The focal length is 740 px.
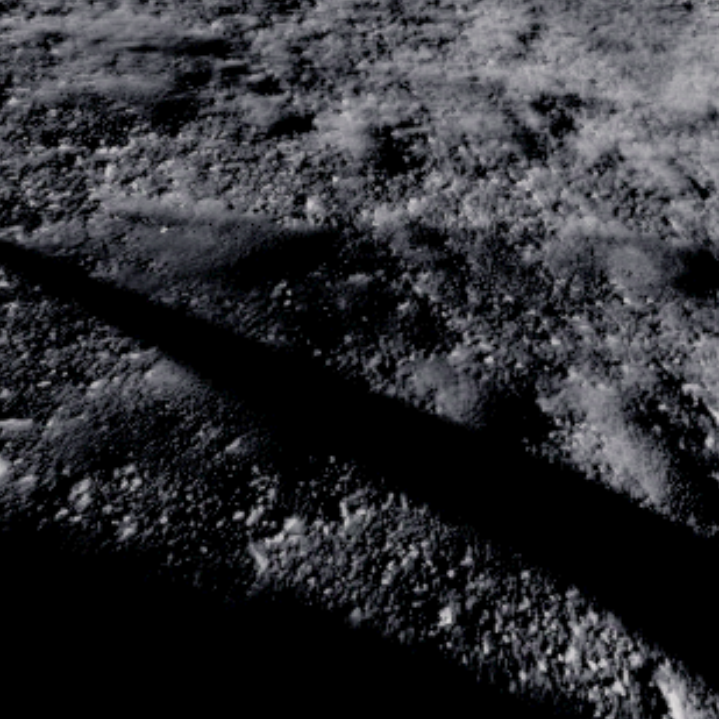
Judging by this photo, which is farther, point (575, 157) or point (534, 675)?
point (575, 157)

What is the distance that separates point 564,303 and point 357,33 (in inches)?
238

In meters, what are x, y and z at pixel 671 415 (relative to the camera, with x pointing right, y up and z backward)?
(1.88, -0.30, -4.71)

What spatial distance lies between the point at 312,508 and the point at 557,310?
9.58 ft

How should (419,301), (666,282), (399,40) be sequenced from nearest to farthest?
(419,301), (666,282), (399,40)

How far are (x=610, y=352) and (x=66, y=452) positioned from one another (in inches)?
139

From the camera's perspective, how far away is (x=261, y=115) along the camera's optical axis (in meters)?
7.03

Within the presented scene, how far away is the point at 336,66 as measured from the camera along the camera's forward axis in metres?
8.72

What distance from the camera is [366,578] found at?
306cm

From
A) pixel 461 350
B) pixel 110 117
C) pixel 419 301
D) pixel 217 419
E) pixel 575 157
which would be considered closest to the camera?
pixel 217 419

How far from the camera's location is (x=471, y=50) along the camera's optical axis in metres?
10.6

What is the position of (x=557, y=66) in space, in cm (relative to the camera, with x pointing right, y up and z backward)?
(306, 457, -1111)

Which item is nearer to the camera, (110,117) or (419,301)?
(419,301)

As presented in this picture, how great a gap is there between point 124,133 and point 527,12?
967cm

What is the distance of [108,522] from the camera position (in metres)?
2.96

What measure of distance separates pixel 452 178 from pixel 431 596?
195 inches

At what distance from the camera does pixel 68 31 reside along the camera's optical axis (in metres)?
7.42

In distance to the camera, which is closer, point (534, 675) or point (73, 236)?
point (534, 675)

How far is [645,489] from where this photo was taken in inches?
158

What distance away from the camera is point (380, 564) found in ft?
10.3

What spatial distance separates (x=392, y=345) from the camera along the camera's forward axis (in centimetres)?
455

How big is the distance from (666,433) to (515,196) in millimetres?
3416

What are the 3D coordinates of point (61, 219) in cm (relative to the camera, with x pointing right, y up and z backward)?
(-203, 96, -490)
